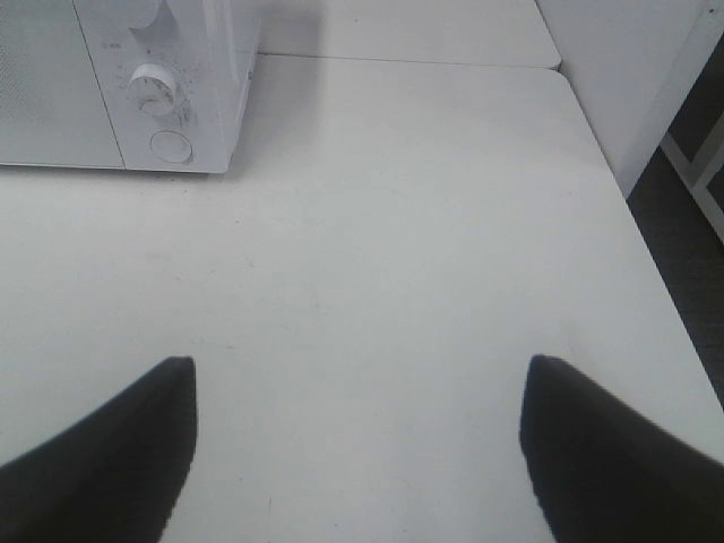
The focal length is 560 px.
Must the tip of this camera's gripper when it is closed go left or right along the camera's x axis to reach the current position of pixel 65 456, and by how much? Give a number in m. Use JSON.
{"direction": "left", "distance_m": 0.041}

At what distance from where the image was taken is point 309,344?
43.3 cm

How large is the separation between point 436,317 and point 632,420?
1.204ft

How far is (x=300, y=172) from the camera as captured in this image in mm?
562

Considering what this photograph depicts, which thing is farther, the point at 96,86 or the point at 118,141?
the point at 118,141

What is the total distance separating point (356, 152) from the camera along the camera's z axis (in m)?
0.588

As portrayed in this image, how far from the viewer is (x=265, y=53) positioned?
0.701m

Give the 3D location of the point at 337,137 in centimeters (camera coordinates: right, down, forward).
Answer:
(-2.6, -12.0, 60.2)

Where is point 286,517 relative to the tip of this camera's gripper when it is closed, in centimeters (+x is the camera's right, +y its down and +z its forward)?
(-4.7, 13.5, 23.3)

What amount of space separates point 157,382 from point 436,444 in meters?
0.320

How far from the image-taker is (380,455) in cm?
38.1

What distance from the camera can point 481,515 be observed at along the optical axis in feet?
1.185

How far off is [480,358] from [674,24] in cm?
33.8

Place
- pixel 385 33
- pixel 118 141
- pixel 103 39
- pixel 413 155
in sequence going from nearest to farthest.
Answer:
pixel 103 39, pixel 118 141, pixel 413 155, pixel 385 33

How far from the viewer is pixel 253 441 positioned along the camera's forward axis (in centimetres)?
38.2

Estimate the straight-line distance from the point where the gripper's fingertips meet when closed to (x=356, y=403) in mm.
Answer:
295

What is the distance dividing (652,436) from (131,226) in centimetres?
48.5

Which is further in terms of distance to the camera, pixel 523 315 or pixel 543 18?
pixel 543 18

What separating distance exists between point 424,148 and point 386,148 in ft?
0.136

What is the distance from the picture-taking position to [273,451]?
379 millimetres

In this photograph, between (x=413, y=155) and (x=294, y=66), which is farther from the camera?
(x=294, y=66)

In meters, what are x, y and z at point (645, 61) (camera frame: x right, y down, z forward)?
(0.270, -0.180, 0.544)

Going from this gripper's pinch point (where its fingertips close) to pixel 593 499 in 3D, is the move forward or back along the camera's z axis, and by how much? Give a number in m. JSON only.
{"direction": "back", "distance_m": 0.028}

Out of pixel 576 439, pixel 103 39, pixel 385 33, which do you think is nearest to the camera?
pixel 576 439

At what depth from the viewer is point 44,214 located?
0.504 m

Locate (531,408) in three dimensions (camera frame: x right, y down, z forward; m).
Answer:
(0.035, 0.033, 0.117)

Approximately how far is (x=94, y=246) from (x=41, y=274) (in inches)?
1.79
